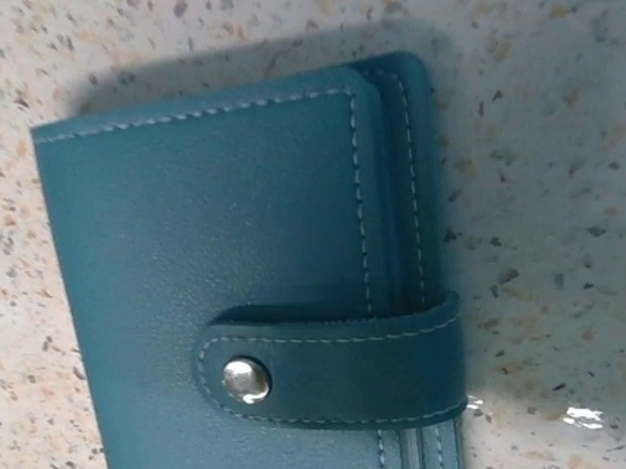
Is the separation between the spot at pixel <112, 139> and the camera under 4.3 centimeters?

no

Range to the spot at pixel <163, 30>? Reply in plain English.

Somewhere near 12 centimeters.

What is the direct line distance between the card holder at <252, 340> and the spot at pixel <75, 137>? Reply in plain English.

I get 5 centimeters.

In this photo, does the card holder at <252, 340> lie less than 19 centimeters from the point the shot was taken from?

yes

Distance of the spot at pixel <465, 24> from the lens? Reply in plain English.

That's 10 centimeters.

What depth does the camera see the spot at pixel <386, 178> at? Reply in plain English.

Approximately 10 centimeters.

